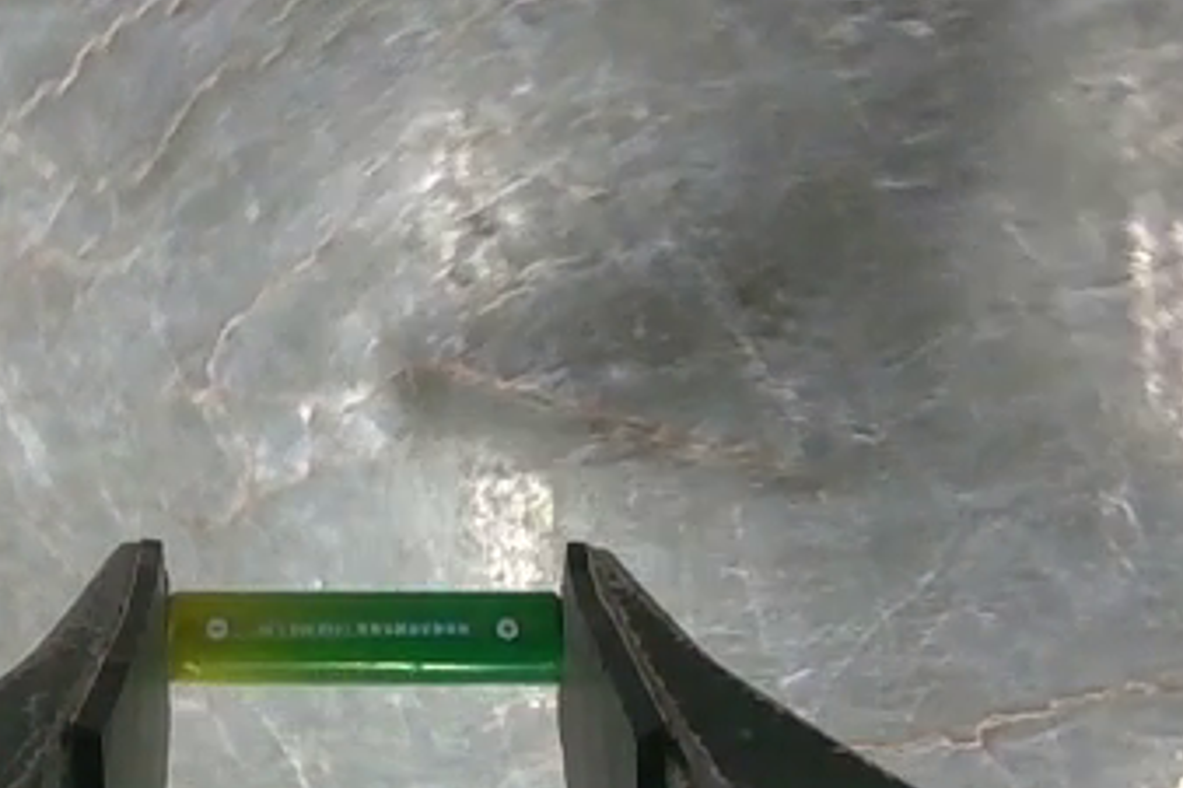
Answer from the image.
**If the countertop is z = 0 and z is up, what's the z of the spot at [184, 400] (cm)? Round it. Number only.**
0

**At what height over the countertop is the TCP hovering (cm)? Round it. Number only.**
4

